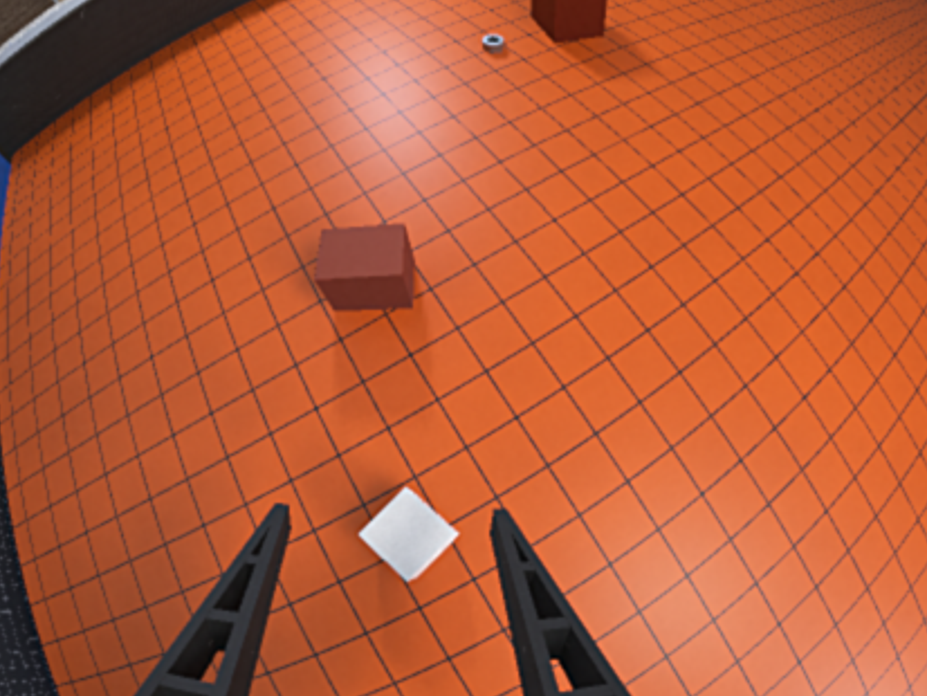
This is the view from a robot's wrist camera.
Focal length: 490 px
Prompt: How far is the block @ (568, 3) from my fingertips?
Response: 377 millimetres

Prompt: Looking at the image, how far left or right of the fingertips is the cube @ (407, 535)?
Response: right 6 millimetres

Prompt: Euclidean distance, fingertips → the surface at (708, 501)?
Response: 158 millimetres

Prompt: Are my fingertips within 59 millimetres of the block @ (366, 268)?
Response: no

